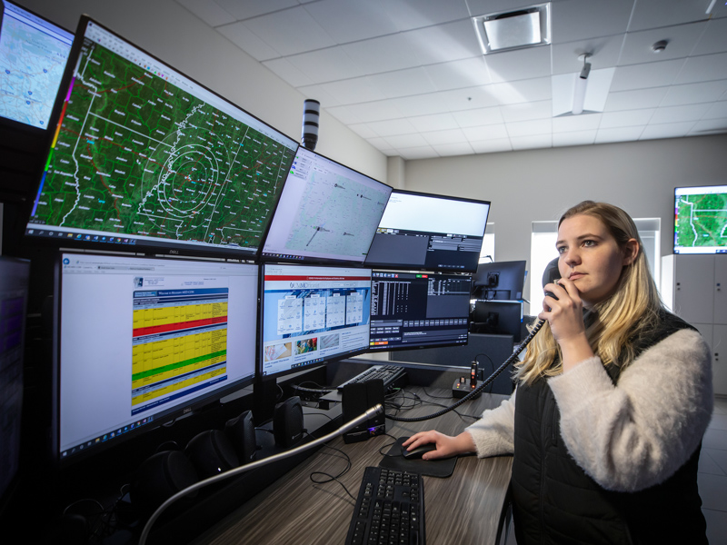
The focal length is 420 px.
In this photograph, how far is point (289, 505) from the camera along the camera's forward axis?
3.01 feet

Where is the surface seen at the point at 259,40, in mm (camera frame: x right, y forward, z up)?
(-846, 3391, 1888)

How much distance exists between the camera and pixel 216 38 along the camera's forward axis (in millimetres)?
3289

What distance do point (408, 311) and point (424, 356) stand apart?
2.79 feet

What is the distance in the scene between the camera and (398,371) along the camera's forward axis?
1849 mm

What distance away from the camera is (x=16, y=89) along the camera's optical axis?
1.03m

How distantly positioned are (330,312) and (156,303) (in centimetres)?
64

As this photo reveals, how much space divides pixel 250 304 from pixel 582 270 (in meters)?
0.91

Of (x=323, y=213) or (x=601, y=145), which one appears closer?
(x=323, y=213)

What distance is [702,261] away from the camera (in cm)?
468

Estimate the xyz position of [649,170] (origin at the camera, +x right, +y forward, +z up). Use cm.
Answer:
(372, 542, 133)

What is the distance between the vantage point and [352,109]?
15.5 ft

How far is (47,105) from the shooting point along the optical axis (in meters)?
0.93

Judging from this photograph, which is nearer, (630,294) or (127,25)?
(630,294)

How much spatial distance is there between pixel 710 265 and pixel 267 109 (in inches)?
198

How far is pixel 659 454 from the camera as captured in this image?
85 centimetres

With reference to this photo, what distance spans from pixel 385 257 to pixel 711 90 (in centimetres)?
436

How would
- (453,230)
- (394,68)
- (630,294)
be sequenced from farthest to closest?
(394,68)
(453,230)
(630,294)

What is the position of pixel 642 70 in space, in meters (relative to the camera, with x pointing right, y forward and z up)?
(2.46, 3.67, 1.78)

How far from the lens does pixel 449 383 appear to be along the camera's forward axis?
187 cm

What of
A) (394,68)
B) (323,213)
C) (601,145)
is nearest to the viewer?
(323,213)

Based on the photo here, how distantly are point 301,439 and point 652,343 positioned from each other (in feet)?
2.99
